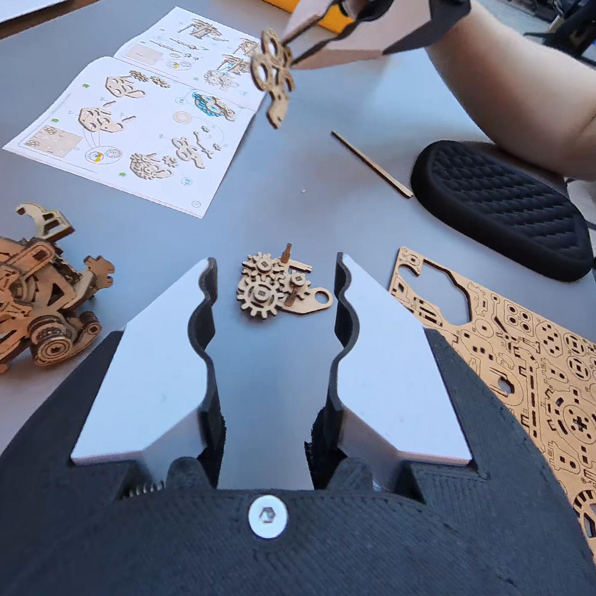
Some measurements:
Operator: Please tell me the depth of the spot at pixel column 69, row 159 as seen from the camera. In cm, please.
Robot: 22 centimetres.
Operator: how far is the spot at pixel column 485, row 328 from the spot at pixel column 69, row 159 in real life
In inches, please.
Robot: 13 inches.
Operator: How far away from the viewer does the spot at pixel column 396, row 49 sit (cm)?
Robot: 23 centimetres.
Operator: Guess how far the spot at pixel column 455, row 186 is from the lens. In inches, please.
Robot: 12 inches.
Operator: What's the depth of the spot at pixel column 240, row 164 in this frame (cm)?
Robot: 27 centimetres.
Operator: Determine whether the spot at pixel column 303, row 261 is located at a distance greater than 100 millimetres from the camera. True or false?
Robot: True.
